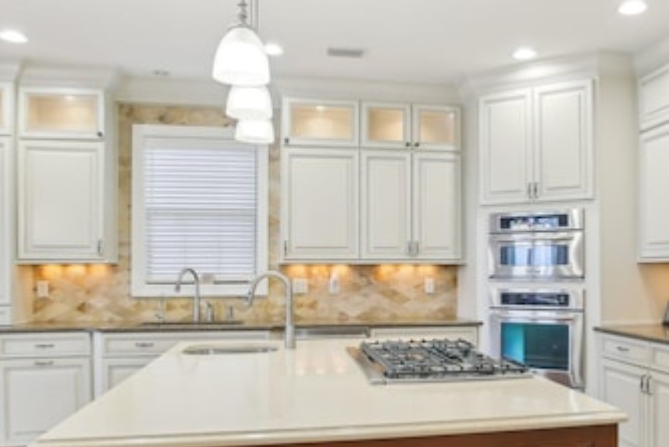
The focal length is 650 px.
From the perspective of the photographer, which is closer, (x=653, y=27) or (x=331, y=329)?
(x=653, y=27)

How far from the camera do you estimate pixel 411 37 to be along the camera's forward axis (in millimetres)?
4123

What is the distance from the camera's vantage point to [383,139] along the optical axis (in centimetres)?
512

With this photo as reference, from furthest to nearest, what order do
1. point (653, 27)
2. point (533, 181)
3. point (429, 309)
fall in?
1. point (429, 309)
2. point (533, 181)
3. point (653, 27)

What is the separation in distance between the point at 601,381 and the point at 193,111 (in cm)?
366

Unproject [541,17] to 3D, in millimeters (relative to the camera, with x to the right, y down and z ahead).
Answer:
(1203, -1182, 3697)

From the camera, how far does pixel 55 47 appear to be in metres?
4.58

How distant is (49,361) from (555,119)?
12.5ft

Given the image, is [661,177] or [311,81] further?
[311,81]

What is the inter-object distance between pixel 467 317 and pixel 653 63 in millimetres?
2229

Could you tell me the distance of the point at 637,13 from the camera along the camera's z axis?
3543 millimetres

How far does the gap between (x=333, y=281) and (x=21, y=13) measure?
2.65 m

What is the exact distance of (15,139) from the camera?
16.2 feet

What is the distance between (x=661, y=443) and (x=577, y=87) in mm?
2362

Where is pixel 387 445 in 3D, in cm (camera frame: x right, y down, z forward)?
(14, 57, 161)

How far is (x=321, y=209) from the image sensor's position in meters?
4.95

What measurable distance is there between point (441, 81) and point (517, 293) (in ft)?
5.79

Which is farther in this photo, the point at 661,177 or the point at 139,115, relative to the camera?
the point at 139,115

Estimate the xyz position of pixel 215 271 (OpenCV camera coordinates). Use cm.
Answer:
(-90, 39, 520)

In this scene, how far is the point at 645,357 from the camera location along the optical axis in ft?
11.5

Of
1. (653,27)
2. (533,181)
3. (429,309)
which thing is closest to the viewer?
(653,27)

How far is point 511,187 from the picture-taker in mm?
4514

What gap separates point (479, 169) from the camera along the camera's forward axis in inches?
185
